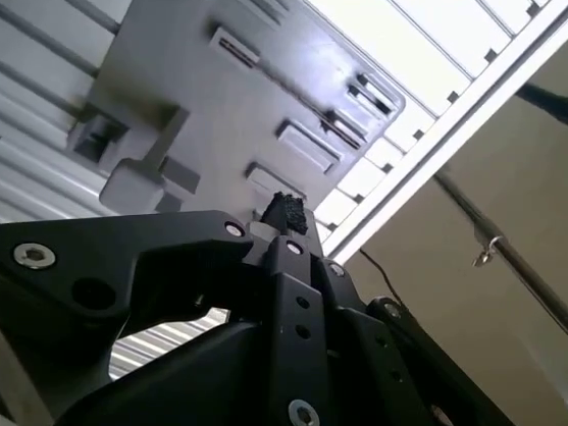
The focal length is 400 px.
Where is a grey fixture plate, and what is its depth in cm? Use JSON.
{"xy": [161, 66], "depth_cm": 31.6}
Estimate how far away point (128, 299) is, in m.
0.072
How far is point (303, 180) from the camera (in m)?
0.369
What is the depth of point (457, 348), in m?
1.738
